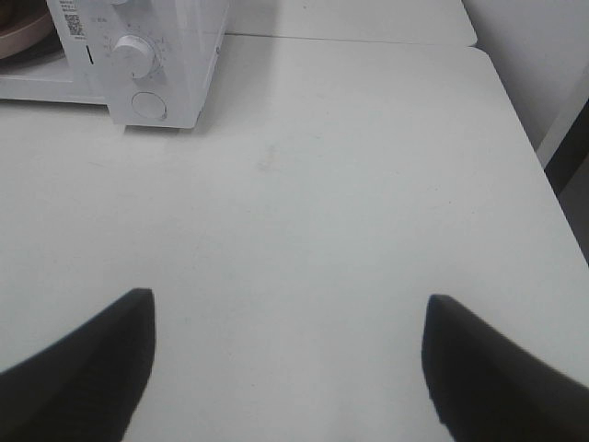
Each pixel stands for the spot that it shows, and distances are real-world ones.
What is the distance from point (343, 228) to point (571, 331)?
0.21 metres

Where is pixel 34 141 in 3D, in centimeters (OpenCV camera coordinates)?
(-29.3, -7.0, 52.3)

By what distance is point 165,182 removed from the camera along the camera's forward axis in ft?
1.60

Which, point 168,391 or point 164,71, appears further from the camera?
point 164,71

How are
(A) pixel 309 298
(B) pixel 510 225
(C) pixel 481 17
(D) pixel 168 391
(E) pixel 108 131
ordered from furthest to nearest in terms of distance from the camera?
1. (C) pixel 481 17
2. (E) pixel 108 131
3. (B) pixel 510 225
4. (A) pixel 309 298
5. (D) pixel 168 391

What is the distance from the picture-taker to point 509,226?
1.508ft

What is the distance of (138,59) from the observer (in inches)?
17.38

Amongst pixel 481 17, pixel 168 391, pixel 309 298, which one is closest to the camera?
pixel 168 391

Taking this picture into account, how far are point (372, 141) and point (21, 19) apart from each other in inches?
17.12

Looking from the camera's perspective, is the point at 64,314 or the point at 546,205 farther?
the point at 546,205

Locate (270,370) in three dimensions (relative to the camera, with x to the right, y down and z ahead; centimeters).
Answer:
(-1.9, 12.8, 35.5)

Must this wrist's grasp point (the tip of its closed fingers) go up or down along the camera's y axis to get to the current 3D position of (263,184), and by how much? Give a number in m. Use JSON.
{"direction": "up", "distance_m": 0.052}

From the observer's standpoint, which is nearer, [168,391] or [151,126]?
[168,391]

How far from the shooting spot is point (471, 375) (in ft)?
0.31

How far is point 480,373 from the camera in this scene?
0.09 m

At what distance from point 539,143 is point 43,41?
0.68 m

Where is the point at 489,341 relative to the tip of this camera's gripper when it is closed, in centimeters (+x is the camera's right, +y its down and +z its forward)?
(3.9, -0.4, -2.7)

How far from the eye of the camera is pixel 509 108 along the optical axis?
59.1 centimetres

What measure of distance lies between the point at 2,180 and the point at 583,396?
0.54m

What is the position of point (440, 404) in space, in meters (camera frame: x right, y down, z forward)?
(0.034, 0.047, 0.109)

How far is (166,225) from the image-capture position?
448 millimetres

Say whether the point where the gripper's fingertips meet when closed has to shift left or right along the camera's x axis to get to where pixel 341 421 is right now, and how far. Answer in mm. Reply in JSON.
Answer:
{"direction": "right", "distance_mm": 34}

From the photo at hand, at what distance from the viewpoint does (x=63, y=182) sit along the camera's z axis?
1.584 ft

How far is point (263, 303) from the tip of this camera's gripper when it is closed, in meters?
0.28

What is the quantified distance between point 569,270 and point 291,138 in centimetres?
31.2

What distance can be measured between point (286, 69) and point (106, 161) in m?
0.27

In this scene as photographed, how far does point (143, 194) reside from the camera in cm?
47.4
